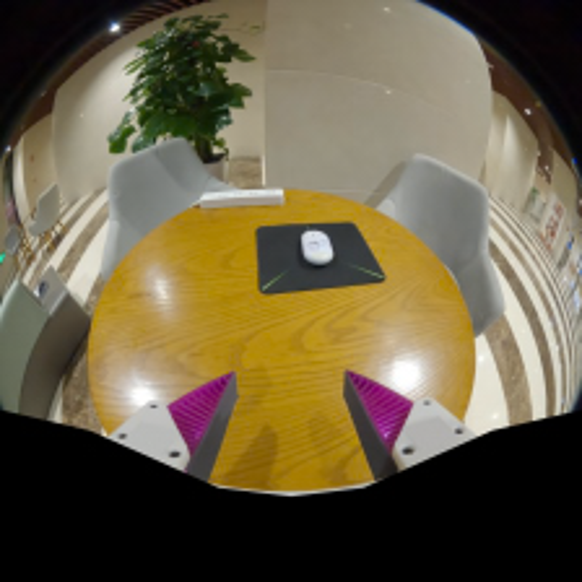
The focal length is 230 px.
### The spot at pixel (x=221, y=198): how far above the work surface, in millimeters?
about 27 millimetres

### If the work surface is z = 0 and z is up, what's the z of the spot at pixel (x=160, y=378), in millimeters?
about 0 millimetres

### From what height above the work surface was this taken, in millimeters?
about 314 millimetres

